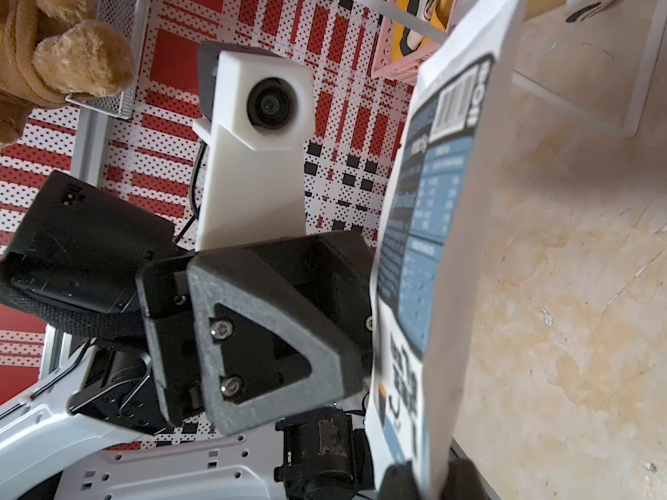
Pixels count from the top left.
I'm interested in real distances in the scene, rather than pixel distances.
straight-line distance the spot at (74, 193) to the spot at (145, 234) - 3 cm
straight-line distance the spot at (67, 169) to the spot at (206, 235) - 57 cm
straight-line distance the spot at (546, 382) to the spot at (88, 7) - 58 cm
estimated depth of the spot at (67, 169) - 67 cm
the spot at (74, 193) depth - 23 cm
